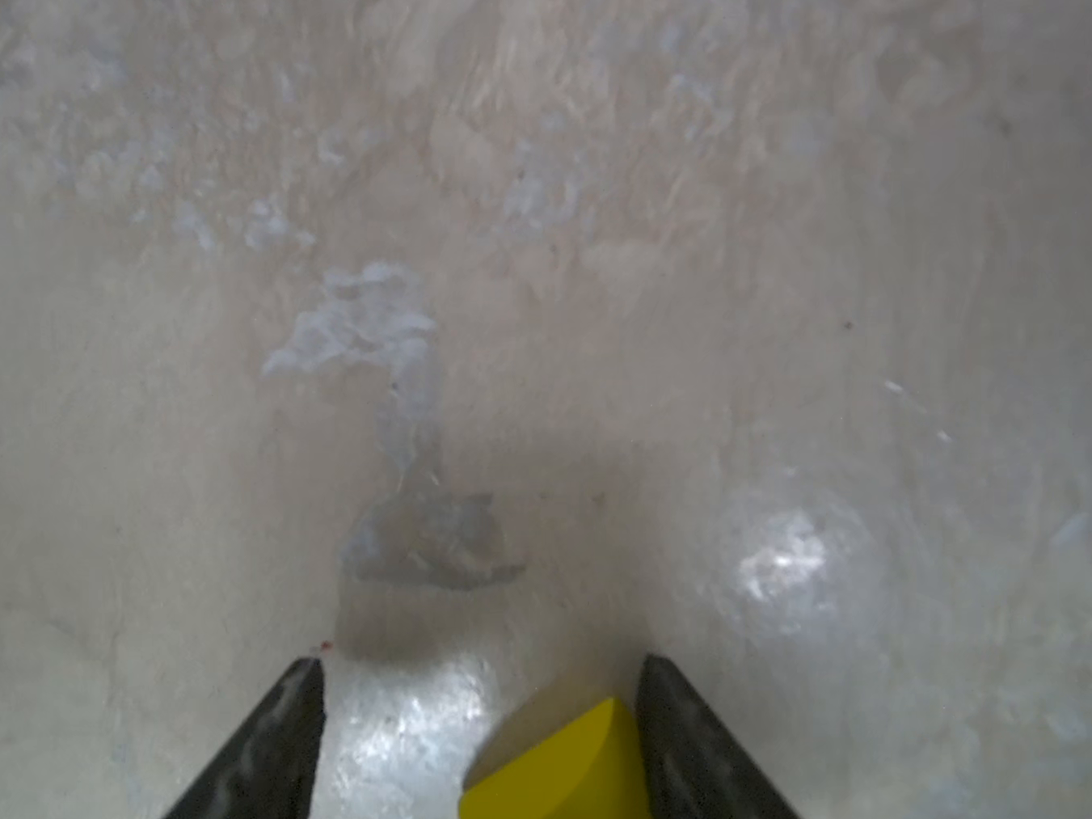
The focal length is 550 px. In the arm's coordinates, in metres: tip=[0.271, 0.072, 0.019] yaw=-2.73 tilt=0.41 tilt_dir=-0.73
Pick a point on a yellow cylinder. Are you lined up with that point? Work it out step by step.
Yellow cylinder: at (561, 783)
Spot straight below the gripper: (482, 673)
Gap right in the picture ≈ 0.014 m
Gap up in the picture ≈ -0.010 m
Picture right, in the arm's axes = (cos(yaw), sin(yaw)) = (cos(-2.73), sin(-2.73)) = (-0.916, -0.400)
Picture up, in the arm's axes = (-sin(yaw), cos(yaw)) = (0.400, -0.916)
Move = gap right × picture right + gap up × picture up = 0.014 × (-0.916, -0.400) + (-0.010) × (0.400, -0.916) = (-0.017, 0.004) m
New position = tip + move = (0.271, 0.072) + (-0.017, 0.004) = (0.254, 0.076) m
Length of the move = √((-0.017)² + 0.004²) = 0.017 m
Lined up (within 0.02 m)? 0.017 < 0.02, so yes
